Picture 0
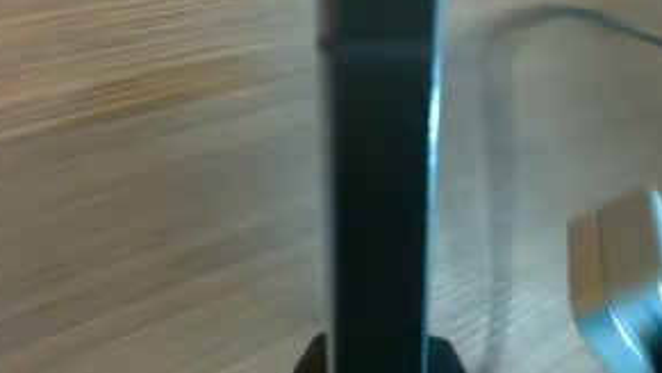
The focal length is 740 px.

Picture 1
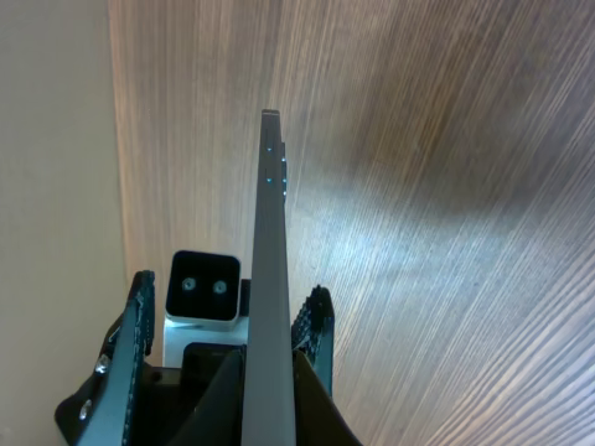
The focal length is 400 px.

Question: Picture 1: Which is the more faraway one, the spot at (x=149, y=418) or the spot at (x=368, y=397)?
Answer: spot at (x=368, y=397)

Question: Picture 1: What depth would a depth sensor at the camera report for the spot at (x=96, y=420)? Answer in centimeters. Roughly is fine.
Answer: 14

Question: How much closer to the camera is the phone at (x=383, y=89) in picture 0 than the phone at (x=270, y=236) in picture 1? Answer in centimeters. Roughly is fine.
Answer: 6

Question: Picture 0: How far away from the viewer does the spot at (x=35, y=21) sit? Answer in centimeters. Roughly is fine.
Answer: 26

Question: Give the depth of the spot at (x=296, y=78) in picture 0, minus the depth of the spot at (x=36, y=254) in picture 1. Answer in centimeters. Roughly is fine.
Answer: -18

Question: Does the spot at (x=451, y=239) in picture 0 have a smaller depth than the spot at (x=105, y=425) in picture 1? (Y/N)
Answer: N.

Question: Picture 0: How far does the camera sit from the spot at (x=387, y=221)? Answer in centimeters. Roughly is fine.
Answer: 6

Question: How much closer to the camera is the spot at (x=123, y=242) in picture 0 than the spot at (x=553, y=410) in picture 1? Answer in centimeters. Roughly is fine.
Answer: 6

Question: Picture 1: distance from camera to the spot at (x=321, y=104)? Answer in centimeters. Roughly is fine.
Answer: 36

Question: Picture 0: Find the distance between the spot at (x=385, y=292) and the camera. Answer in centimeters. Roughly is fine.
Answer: 6

